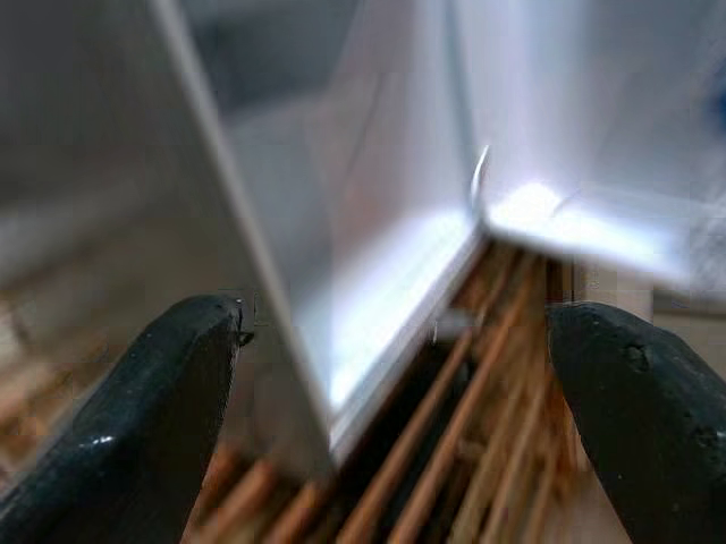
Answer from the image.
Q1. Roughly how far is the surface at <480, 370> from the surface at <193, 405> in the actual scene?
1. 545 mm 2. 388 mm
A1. 2

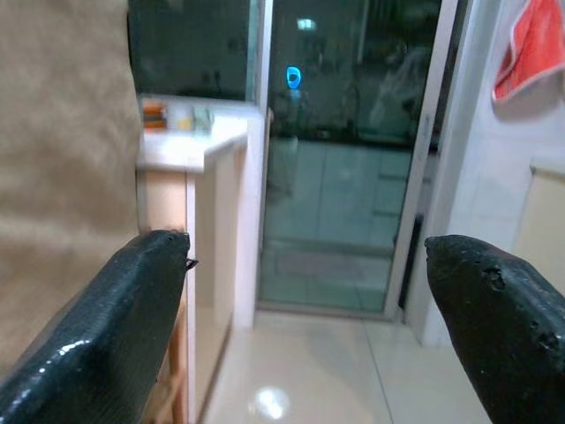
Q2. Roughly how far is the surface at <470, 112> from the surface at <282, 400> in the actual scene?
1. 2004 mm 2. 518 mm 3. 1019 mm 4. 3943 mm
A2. 3

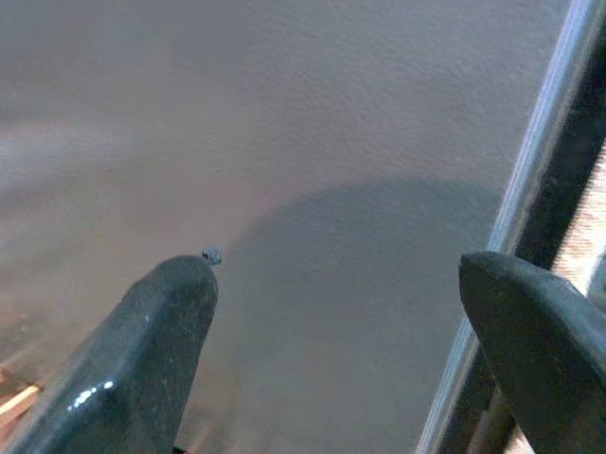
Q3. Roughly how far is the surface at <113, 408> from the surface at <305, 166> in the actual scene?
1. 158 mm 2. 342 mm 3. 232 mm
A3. 1

